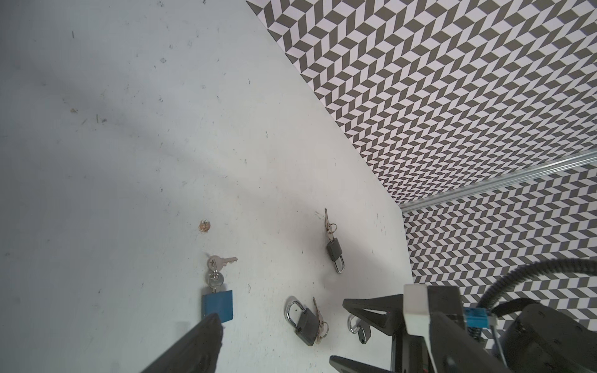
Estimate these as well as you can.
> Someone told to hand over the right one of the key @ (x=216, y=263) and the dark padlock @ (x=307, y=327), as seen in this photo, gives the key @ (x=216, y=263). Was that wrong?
yes
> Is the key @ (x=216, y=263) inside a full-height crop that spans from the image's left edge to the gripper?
yes
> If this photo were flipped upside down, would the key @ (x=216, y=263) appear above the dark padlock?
no
